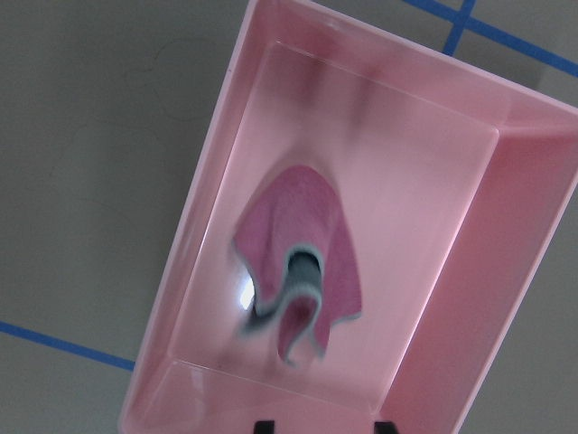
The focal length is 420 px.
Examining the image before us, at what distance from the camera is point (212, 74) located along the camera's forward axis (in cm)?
35.0

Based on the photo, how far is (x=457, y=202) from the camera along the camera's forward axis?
381mm

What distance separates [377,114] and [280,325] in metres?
0.209

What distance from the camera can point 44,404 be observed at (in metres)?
0.403

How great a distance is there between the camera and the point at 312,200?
1.182 ft

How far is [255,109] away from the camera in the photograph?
13.99 inches

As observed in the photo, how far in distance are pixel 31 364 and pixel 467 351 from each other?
392mm

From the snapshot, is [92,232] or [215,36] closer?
[215,36]

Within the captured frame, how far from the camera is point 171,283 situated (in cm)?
30.0

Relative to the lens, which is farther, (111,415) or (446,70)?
(111,415)

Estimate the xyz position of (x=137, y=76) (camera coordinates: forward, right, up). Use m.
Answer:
(0.348, -0.127, 0.116)

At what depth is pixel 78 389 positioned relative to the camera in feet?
1.315

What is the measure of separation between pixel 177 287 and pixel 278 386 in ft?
0.491

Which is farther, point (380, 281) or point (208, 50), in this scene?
point (380, 281)

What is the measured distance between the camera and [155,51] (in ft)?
1.132

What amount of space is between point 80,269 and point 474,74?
1.166 ft

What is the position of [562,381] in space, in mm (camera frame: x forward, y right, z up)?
(427, 279, -170)

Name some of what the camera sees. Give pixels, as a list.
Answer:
- magenta cloth (302,262)
